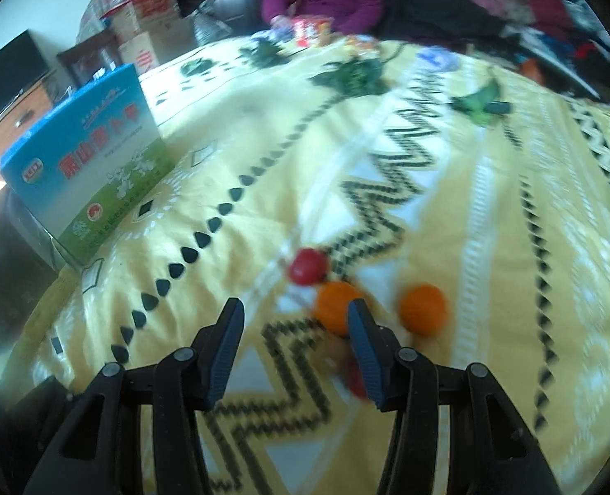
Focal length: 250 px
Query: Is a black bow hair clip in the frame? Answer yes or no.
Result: No
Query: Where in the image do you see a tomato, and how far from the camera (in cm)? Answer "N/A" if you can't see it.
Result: <307, 266>, 18 centimeters
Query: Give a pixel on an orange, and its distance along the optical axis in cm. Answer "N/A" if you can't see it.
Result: <334, 308>, 16 centimeters
